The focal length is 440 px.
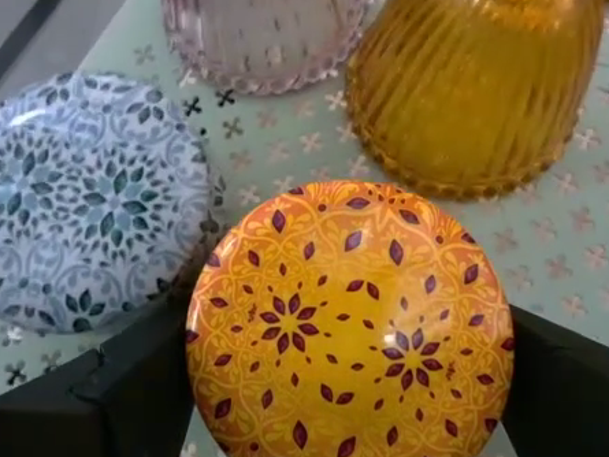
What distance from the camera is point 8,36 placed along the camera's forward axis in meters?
1.378

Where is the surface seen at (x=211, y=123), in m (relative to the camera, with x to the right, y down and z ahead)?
(-0.030, -0.034, 0.143)

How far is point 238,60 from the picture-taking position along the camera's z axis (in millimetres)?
146

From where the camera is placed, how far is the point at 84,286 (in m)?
0.092

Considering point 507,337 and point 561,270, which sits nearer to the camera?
point 507,337

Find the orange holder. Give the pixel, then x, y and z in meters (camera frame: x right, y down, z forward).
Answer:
(351, 331), at (0.008, 0.019, 0.079)

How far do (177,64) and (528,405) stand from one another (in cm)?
13.8

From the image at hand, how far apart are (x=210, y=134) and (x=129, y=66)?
0.126 feet

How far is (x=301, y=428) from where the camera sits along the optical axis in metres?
0.076

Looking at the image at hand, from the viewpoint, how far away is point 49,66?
1.317 metres

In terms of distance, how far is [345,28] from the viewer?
0.478ft

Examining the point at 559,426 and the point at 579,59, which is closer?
the point at 559,426

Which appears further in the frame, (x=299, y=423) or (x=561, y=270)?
(x=561, y=270)

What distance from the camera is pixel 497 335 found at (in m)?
0.080

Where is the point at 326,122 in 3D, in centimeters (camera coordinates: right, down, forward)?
(0.7, -3.3, 14.0)

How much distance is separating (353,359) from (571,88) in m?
0.086

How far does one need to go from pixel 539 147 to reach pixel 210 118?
0.322 feet

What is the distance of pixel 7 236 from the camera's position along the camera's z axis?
96 mm
